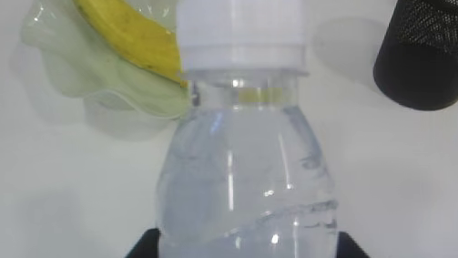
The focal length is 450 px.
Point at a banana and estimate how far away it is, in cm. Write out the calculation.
Pixel: (136, 36)
Edges: (99, 34), (127, 4)
Size in the image = √((127 - 99)² + (34 - 4)²) = 41 px
Actual size ≈ 3.6 cm
Distance = focal length · actual size / size in the image = 450 · 3.6 / 41 = 39.5 cm
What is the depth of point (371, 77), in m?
0.402
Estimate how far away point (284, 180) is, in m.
0.102
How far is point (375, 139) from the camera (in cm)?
36.2
